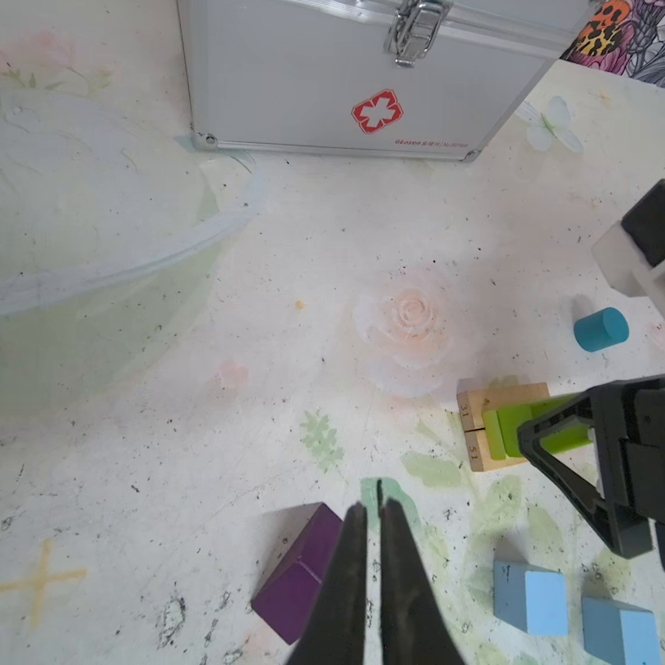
Grasp planning: width of the light-blue cube at (x=531, y=591)? Tell me briefly.
Roughly 4.2 centimeters.
Please tell me whether the purple roof block at (x=284, y=601) or the light-blue cube at (x=531, y=591) is farther from the camera. Tell me briefly.
It would be the light-blue cube.
